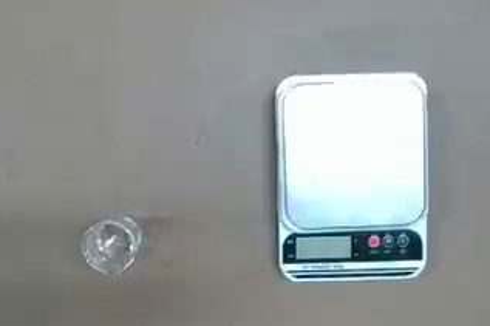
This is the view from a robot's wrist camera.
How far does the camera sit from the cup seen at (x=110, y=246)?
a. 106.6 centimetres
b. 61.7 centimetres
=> b
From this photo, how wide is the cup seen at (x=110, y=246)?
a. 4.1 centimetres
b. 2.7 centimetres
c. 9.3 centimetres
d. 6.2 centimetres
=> d
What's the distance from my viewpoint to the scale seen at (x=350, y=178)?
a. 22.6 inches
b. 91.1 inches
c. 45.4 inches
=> a
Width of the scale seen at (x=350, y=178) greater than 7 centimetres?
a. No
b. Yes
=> b
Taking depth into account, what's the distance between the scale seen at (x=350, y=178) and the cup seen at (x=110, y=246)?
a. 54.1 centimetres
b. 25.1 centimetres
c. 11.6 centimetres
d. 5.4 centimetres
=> b
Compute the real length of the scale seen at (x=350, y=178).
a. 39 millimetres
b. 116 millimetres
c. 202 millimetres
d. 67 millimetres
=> c
